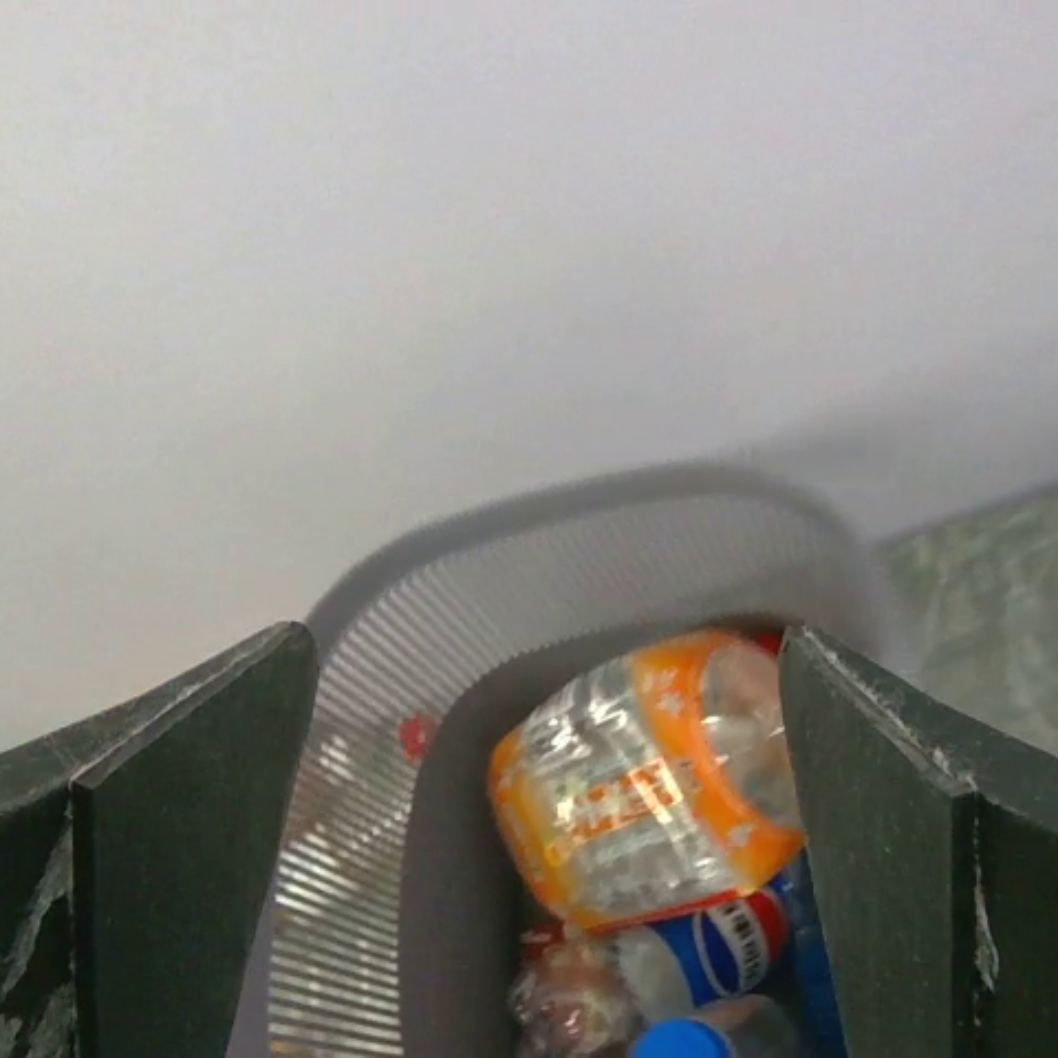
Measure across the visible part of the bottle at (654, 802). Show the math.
True size ≈ 10.8 cm
Opposite edges: (610, 663), (689, 911)
Apparent size = sqrt((689 - 610)^2 + (911 - 663)^2) = 260 px
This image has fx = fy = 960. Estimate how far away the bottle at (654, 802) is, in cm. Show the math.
Distance from the camera = focal length * true size / apparent size = 960 * 10.8 / 260 = 39.9 cm
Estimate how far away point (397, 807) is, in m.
0.434
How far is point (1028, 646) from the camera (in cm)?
58.7
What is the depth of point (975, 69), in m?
0.404
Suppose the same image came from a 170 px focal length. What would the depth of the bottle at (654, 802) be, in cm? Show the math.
Distance from the camera = focal length * true size / apparent size = 170 * 10.8 / 260 = 7.1 cm
